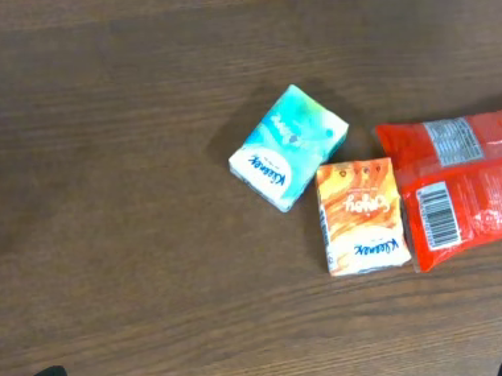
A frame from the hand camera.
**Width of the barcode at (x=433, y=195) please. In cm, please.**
around 2.2 cm

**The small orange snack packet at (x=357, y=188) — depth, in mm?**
around 293 mm

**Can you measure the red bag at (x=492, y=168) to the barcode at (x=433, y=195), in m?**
around 0.046 m

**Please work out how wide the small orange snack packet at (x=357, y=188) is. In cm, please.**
around 5.3 cm

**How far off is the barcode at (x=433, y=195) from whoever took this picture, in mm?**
around 292 mm

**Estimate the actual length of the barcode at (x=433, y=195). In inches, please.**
around 1.7 in

